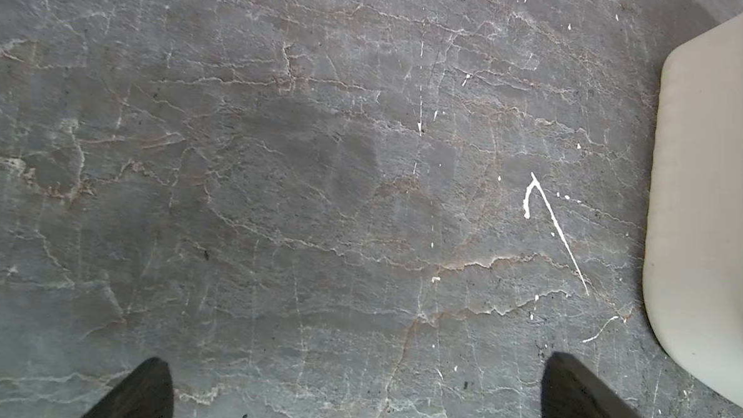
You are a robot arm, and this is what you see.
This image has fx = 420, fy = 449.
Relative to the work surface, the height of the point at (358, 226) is 0 millimetres.
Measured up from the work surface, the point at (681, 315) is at 24 millimetres.
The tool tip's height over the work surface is 72 millimetres.
